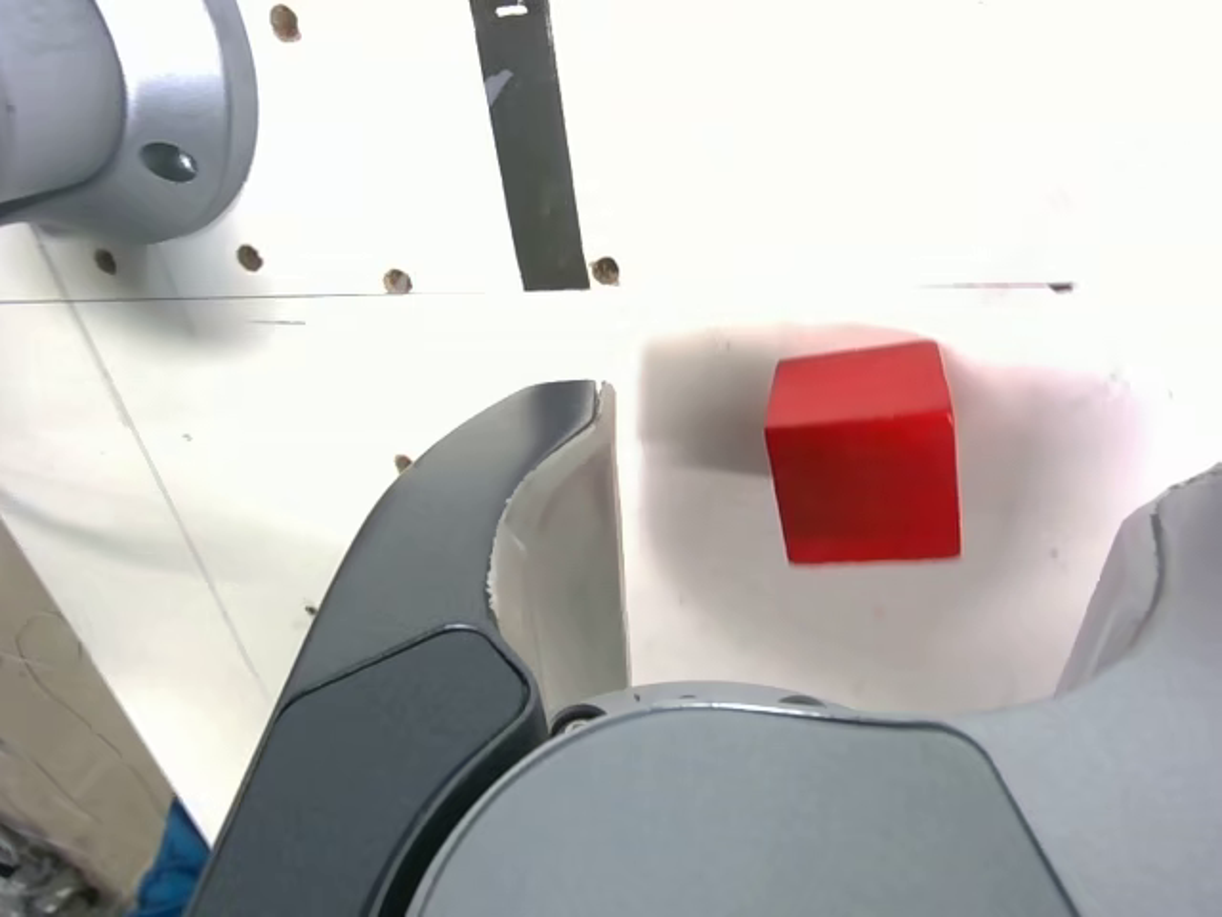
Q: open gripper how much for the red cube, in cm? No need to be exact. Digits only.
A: 4
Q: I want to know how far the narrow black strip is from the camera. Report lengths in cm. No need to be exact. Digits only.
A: 19
